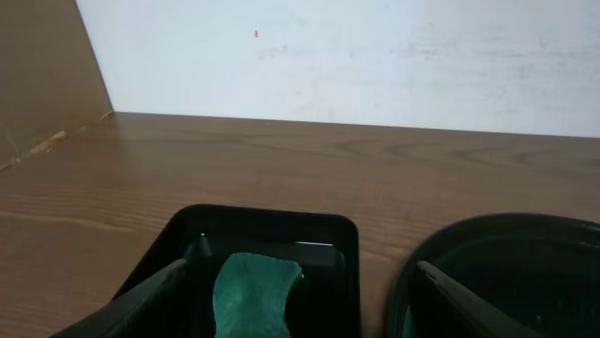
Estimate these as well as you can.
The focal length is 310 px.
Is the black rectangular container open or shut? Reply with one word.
Open

If you measured straight from the spot at 254,285 to the point at 23,267 with a ruler, what would you get, in cm? Answer in a sentence.
The distance of the spot at 254,285 from the point at 23,267 is about 25.2 cm.

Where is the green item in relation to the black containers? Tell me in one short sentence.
The green item is in the black rectangular container on the left.

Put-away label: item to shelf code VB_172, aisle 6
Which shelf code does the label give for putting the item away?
Shelf code VB_172

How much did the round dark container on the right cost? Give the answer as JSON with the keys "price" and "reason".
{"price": null, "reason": "The photo can't show what it cost."}

Where along the depth axis is the spot at 254,285, counting from the camera, in cm? Answer in a sentence.
The range from the camera to the spot at 254,285 is 24.7 cm.

